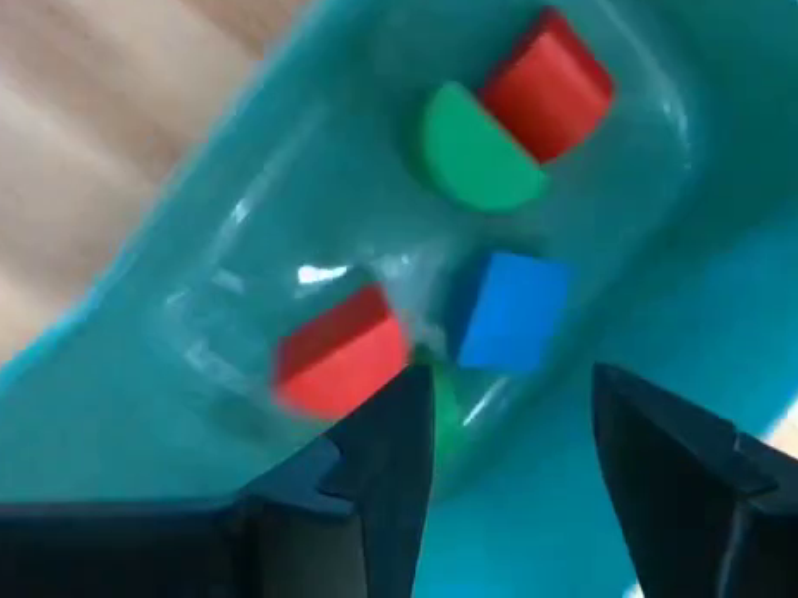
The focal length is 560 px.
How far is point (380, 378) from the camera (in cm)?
16.4
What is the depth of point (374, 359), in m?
0.161
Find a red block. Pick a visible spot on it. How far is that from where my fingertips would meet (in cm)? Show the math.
Where the fingertips would meet: at (522, 384), depth ≈ 10.9 cm
Red block: at (547, 95), depth ≈ 16.5 cm
Ahead = object depth - fingertip depth = 16.5 - 10.9 = 5.6 cm
Right of the fingertips ≈ 1.3 cm
Down from the fingertips ≈ -7.5 cm
Straight-line distance = √(ahead² + right² + down²) = √(5.6² + 1.3² + (-7.5)²) = 9.4 cm
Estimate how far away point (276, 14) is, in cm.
15.7
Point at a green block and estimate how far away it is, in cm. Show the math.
Pixel: (485, 173)
Edge pixels: (424, 111), (517, 206)
Span in the image = √((517 - 424)² + (206 - 111)²) = 133 px
Physical span ≈ 3.7 cm
Distance = focal length · physical span / span in the image = 560 · 3.7 / 133 = 15.6 cm
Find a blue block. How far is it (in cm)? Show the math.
Pixel: (516, 312)
Edge pixels: (499, 370), (522, 257)
Span in the image = √((522 - 499)² + (370 - 257)²) = 115 px
Physical span ≈ 3.8 cm
Distance = focal length · physical span / span in the image = 560 · 3.8 / 115 = 18.5 cm
